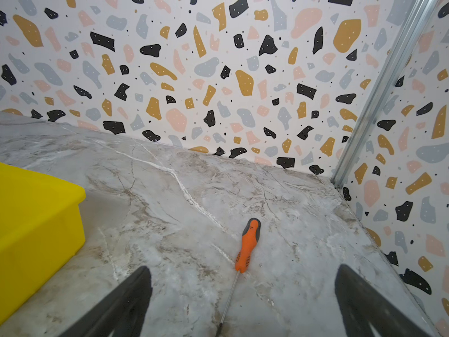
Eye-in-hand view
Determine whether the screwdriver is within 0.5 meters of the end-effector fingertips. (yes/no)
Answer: yes
